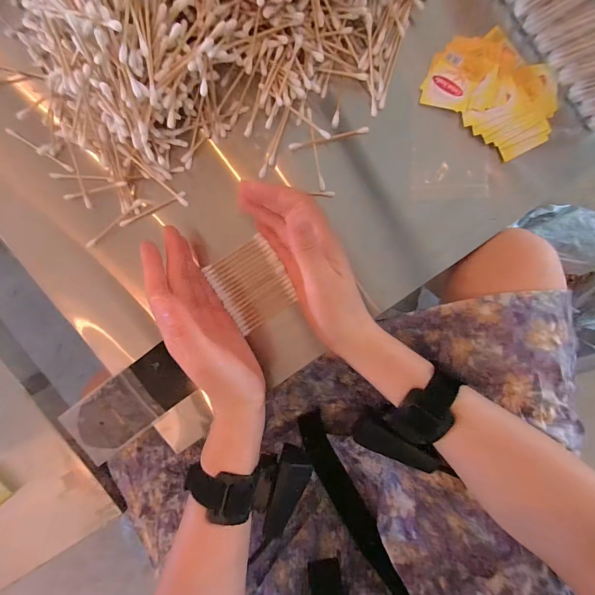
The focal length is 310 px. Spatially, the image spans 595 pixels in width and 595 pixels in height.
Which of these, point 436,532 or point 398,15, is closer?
point 398,15

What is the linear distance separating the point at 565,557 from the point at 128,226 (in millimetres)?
423

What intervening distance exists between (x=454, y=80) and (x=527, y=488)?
322 millimetres

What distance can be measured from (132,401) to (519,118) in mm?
443

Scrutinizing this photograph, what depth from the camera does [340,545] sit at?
13.47 inches

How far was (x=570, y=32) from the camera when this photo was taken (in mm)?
234

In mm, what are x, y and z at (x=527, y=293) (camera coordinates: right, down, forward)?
(186, -3, 248)

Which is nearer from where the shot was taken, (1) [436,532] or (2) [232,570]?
(2) [232,570]

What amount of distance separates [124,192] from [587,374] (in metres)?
1.09

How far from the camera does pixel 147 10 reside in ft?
0.68

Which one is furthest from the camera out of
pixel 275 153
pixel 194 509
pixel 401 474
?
pixel 401 474

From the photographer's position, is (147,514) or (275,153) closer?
(275,153)

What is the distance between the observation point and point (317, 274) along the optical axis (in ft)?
0.68

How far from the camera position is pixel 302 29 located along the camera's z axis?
0.799 ft

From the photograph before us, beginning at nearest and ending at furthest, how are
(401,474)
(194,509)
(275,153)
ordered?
(194,509) < (275,153) < (401,474)

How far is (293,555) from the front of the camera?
1.051 ft

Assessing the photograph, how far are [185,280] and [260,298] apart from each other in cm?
7.0

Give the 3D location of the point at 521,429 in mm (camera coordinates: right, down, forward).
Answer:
(165, 98, 227)

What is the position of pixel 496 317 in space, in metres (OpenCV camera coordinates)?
(0.167, 0.017, 0.258)

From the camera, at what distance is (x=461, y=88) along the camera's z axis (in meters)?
0.26

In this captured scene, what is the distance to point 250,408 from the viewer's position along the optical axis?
0.24m

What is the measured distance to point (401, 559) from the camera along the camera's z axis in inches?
11.64

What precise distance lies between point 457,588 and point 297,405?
0.695ft
